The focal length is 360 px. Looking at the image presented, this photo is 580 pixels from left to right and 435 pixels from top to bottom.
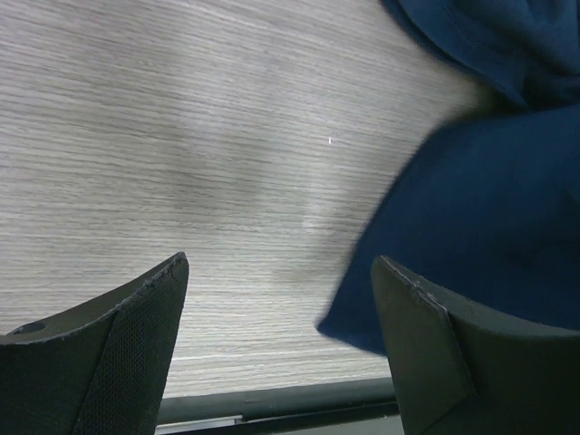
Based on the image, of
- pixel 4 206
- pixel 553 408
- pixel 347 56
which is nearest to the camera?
pixel 553 408

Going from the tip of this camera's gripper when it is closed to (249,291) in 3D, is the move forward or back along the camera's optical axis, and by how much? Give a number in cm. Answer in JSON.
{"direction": "forward", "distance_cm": 7.1}

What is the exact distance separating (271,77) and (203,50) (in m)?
0.037

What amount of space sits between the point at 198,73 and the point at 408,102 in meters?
0.128

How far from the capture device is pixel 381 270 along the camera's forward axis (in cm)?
14.2

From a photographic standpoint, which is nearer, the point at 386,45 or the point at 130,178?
the point at 130,178

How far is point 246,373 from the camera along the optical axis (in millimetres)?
237

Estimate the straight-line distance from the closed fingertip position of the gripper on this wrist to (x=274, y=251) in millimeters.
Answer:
70

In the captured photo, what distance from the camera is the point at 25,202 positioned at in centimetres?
16.7

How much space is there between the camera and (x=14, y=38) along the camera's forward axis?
0.149 m

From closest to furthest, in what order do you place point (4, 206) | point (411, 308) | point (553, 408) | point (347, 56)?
point (553, 408)
point (411, 308)
point (4, 206)
point (347, 56)

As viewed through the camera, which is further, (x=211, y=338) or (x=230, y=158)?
(x=211, y=338)

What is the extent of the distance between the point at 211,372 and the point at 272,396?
0.056m

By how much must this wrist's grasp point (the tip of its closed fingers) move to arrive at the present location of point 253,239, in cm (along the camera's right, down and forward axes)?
(-1.9, -0.6, 6.2)

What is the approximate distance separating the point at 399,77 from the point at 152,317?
19.0cm

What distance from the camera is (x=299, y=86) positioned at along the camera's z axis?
19.6 cm

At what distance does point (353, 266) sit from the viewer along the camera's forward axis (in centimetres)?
23.2

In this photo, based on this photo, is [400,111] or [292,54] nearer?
[292,54]

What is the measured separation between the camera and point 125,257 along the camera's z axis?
18.9 cm

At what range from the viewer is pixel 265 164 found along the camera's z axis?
0.660ft

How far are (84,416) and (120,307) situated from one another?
2.6 cm

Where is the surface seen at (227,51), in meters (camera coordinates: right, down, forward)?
(-0.032, -0.085, 0.178)

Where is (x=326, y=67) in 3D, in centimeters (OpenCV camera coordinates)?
(2.0, -8.5, 19.7)

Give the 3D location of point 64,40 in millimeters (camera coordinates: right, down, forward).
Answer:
(-100, -79, 155)

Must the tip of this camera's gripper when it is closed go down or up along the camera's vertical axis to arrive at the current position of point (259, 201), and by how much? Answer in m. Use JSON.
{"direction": "up", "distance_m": 0.029}

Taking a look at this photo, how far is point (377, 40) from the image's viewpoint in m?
0.203

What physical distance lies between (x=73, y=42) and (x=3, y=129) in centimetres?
5.0
